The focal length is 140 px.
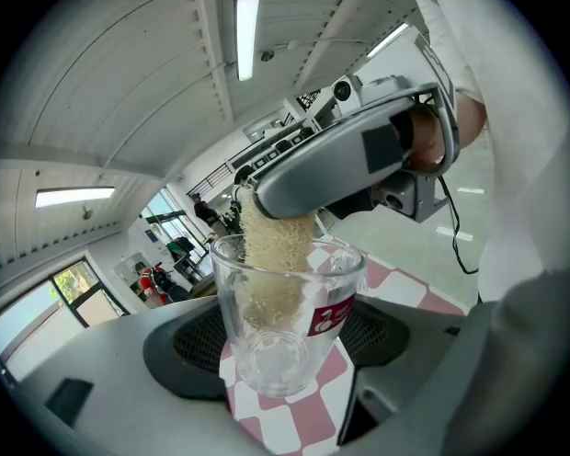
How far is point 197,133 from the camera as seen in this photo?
2.25 meters

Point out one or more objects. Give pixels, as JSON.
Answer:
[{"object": "cup", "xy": [284, 346]}, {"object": "red logo", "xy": [331, 314]}]

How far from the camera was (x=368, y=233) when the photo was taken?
64.19 inches

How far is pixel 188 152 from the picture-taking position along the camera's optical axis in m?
2.39

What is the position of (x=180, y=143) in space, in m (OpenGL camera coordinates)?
(-2.086, 1.689, -2.128)

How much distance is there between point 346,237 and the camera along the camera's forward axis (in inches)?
72.09

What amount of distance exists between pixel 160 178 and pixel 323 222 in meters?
3.46

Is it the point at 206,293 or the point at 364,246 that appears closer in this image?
the point at 364,246

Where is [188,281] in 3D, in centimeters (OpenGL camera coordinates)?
(-257.7, -145.1, -314.8)

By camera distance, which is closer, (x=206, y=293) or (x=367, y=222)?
(x=367, y=222)

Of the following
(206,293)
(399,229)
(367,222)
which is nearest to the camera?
(399,229)

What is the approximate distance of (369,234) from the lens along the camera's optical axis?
5.239 feet

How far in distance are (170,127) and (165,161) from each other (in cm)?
94.6

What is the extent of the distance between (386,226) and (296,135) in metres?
2.41

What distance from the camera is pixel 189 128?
6.327 feet

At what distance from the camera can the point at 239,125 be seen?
8.458 feet

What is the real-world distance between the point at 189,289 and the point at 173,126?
359.0 centimetres

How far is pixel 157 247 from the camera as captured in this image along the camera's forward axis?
10.641 feet
